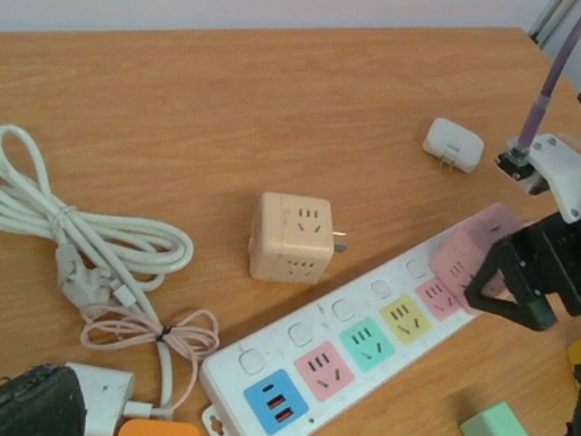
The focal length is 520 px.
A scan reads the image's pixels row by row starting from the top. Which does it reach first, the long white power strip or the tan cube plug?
The tan cube plug.
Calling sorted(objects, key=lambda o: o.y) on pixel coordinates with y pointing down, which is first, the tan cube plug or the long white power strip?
The tan cube plug.
